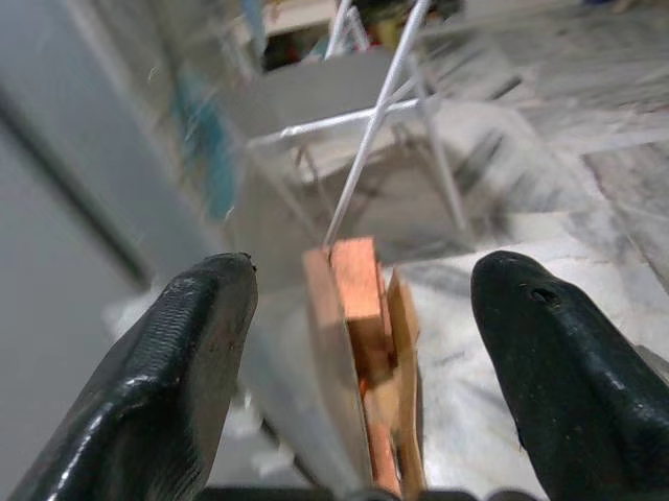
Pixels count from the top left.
Prompt: the depth at point (x=548, y=217), in millimetres? Tell me briefly.
Response: Close to 1143 mm.

Prompt: Estimate how far from the lens point (x=596, y=318) is. (in millimetres) Tell me briefly.
Response: Around 67 mm.

Prompt: Work out how far point (x=537, y=366) is from the camera's viewpoint. (in millimetres) Tell me briefly.
Response: 73 mm.

Prompt: Please determine how far apart point (x=596, y=318) and point (x=555, y=462) are. (in millimetres) Answer in a sentence.
Response: It's about 24 mm.

Prompt: How far back from the lens is point (x=188, y=312), in millimetres? Answer in a sentence.
Response: That's 68 mm.

Prompt: How distant is point (x=220, y=380) from point (x=548, y=217), in millimetres? Tell me briefly.
Response: roughly 1219 mm

